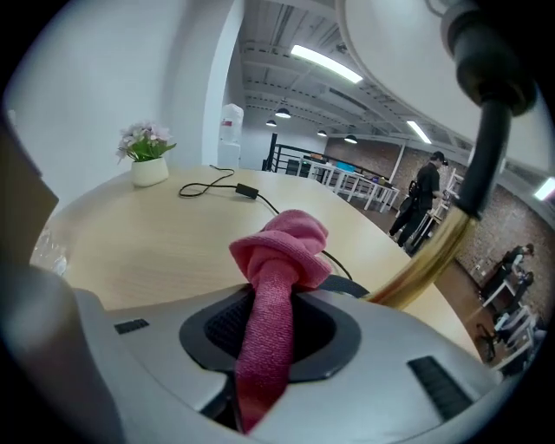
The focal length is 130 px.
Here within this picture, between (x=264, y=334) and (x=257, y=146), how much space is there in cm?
601.7

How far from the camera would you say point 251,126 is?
4779 millimetres

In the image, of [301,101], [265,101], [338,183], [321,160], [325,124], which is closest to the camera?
[321,160]

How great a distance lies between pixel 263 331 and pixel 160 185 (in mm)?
482

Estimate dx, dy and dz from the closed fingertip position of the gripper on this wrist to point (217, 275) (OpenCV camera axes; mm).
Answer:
(-62, 17, 41)

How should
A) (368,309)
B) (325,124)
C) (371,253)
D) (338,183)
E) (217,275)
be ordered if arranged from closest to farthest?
(368,309) → (217,275) → (371,253) → (338,183) → (325,124)

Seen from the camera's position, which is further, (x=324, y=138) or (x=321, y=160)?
(x=324, y=138)

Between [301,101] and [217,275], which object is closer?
[217,275]

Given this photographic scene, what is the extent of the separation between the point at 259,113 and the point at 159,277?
6368 mm

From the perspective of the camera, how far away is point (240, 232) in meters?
0.23

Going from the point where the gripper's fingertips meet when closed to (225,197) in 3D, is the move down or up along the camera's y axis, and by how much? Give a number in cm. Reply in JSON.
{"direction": "up", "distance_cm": 11.1}

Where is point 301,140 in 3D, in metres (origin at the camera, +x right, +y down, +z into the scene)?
(1.283, -3.572, 5.311)

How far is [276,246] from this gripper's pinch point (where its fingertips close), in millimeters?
35

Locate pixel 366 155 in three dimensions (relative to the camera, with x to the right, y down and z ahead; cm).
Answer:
(371.1, -252.3, 424.6)

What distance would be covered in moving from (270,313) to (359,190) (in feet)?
15.23

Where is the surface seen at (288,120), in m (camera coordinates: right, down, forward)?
(0.668, -4.283, 4.845)

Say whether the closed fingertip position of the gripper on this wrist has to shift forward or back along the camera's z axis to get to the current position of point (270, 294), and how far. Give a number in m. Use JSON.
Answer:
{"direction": "back", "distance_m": 0.024}

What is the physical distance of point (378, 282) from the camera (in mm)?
172

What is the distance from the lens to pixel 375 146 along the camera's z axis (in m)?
3.87

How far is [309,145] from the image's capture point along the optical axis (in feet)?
17.77

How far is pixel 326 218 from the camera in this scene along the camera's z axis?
0.34 metres

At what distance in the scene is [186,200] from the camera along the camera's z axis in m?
0.29

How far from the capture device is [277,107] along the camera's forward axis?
4439mm

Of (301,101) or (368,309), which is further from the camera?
(301,101)

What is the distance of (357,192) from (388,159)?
1.92m

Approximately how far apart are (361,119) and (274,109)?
3.45 metres

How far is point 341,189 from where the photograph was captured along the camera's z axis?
3.70 meters
